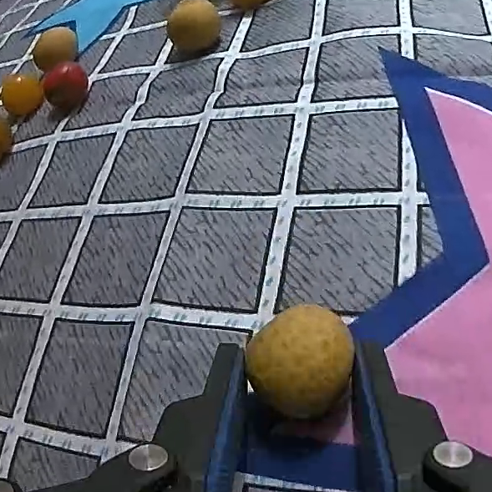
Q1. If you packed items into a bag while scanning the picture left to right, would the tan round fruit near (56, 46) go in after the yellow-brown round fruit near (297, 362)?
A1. no

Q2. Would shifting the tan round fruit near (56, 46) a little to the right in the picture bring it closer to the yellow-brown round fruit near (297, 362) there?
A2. yes

